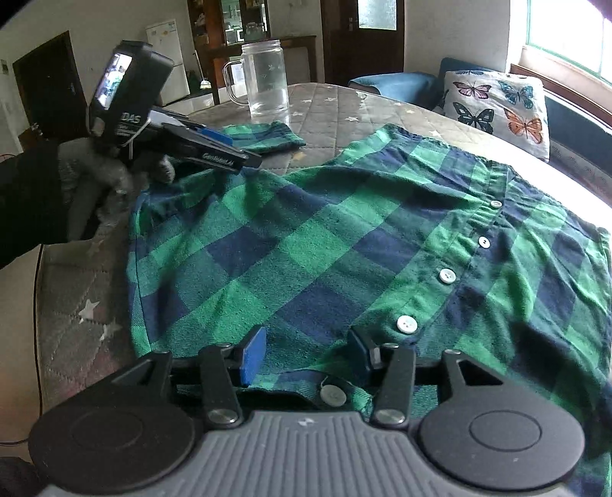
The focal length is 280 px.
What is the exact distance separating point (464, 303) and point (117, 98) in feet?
0.97

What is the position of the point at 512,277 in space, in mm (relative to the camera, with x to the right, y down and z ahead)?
(167, 10, 186)

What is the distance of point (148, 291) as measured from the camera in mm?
195

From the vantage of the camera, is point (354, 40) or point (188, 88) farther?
point (188, 88)

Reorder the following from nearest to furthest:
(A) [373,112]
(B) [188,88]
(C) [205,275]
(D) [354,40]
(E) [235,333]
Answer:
(E) [235,333], (C) [205,275], (A) [373,112], (D) [354,40], (B) [188,88]

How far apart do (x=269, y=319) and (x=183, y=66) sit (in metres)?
4.97

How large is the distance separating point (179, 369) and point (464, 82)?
173.6 cm

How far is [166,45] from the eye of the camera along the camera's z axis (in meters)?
2.99

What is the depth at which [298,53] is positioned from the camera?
2.32 m

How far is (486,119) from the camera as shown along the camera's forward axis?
3.521 feet

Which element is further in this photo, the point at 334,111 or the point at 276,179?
the point at 334,111

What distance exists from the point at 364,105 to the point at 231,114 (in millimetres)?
269

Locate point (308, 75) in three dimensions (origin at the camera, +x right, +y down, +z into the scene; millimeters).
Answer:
(14, -1943, 2441)

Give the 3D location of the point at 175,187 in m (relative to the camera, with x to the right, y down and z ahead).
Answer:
(-0.151, -0.089, 0.294)

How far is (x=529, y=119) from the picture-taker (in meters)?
0.96

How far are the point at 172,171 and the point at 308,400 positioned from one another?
0.785 feet

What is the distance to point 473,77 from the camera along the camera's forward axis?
1.11 m

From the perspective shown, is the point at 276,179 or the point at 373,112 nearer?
the point at 276,179

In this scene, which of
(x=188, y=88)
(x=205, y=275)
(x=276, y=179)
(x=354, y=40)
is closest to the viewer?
(x=205, y=275)

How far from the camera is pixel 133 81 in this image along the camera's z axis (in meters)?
0.14

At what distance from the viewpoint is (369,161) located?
305mm

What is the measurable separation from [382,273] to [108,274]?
0.25 m

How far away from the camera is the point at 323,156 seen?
1.104 feet
